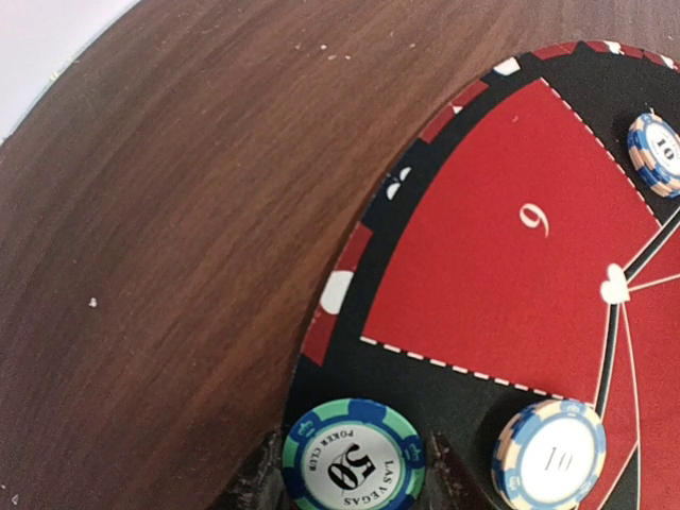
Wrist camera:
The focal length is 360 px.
Operator: i need the depth for the surface at x=398, y=268
Report lengths in millimeters. Number only.
Robot: 113
Operator: Which is nearer to the camera, would you say: the surface at x=531, y=468 or the surface at x=304, y=73?
Robot: surface at x=531, y=468
Operator: Give me the depth of the round red-and-black mat at x=510, y=276. Report lengths in millimeters. Number only.
Robot: 112
Operator: Length of the straight line joining the round red-and-black mat at x=510, y=276 and the surface at x=304, y=73 in millimeters? Number only.
Robot: 115
Operator: I want to know how far the surface at x=41, y=239 is from the camera. Report lengths in millimeters. Number only.
Robot: 118
Operator: Determine whether the surface at x=436, y=174 is located at a distance greater than 70mm from the camera.
Robot: Yes.
